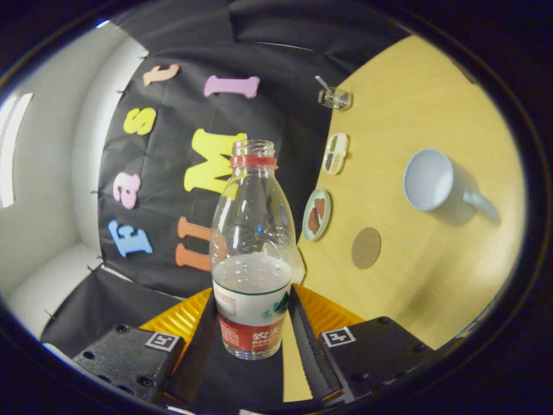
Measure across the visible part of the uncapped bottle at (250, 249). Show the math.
Actual size: about 5.4 cm
Opposite edges: (209, 255), (295, 243)
Size in the image = sqrt((295 - 209)^2 + (255 - 243)^2) = 87 px
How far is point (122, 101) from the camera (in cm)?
90.7
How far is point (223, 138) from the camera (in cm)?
84.8
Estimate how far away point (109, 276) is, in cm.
102.7
